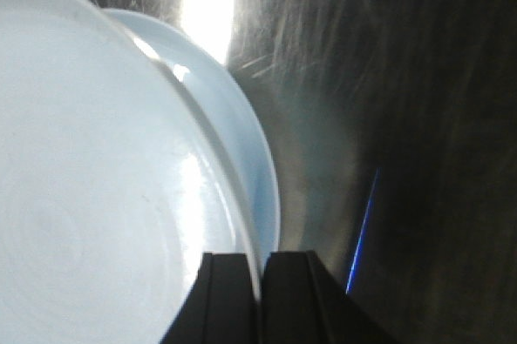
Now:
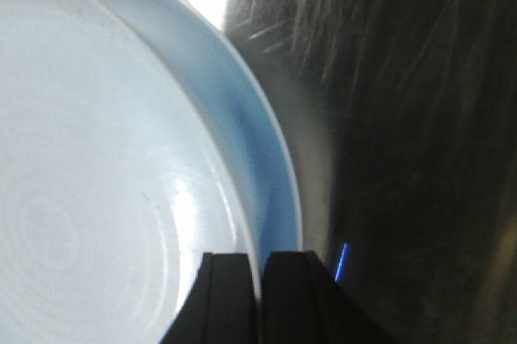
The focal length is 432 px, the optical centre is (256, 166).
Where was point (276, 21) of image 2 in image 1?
[260, 55]
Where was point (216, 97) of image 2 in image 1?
[216, 111]
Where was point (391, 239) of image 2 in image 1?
[347, 213]
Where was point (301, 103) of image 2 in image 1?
[279, 114]
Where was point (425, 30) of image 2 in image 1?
[364, 60]
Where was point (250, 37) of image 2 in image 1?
[242, 67]
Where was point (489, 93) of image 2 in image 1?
[410, 104]
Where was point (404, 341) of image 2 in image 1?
[359, 292]
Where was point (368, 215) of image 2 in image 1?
[330, 196]
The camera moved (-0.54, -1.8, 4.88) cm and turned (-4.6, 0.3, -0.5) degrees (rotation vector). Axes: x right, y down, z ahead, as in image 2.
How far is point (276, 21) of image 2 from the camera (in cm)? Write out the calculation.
Match in image 1: (260, 55)
Lens distortion: small
Corrected for the turn = (260, 55) rotated by (4.6, -0.3, 0.5) degrees = (259, 17)
Parallax in x = 259 - 276 = -17 px
Pixels from centre = 259 - 256 = 3 px
Depth = (focal length × move right - pixels from centre × move ahead) / parallax = (432 × (-0.54) - 3 × 4.88) / (-17) = (-233.28 - 14.64) / (-17) = -247.92 / (-17) = 14.6 cm
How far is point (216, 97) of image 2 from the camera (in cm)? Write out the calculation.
Match in image 1: (216, 111)
Lens distortion: small
Corrected for the turn = (216, 111) rotated by (4.6, -0.3, 0.5) degrees = (214, 75)
Parallax in y = 75 - 97 = -22 px
Pixels from centre = 75 - 166 = -91 px
Depth = (focal length × move down - pixels from centre × move ahead) / parallax = (432 × (-1.8) - (-91) × 4.88) / (-22) = (-777.6 - (-444.08)) / (-22) = -333.52 / (-22) = 15.2 cm
